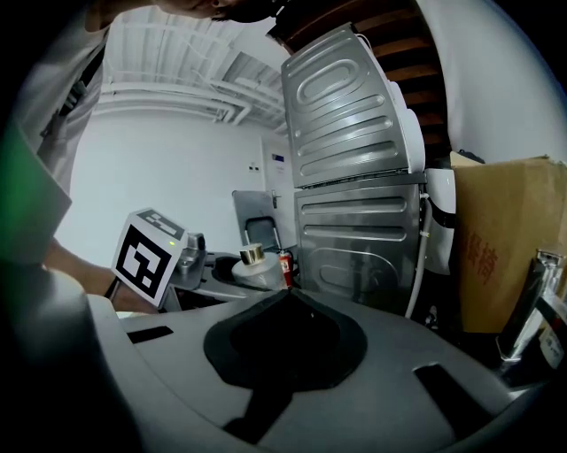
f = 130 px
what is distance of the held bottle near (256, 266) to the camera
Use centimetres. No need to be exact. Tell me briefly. Measured from the camera, the held bottle near (256, 266) is 15 cm away.
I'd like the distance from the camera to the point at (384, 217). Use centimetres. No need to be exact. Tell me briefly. From the viewpoint of this photo, the point at (384, 217) is 37 cm away.
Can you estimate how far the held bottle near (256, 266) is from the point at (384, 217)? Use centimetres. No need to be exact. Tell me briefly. As the crow flies, the point at (384, 217) to the held bottle near (256, 266) is 42 cm.
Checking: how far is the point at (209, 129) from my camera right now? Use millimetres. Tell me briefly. The camera sees the point at (209, 129) at a depth of 1491 mm.
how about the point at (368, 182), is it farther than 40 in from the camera No
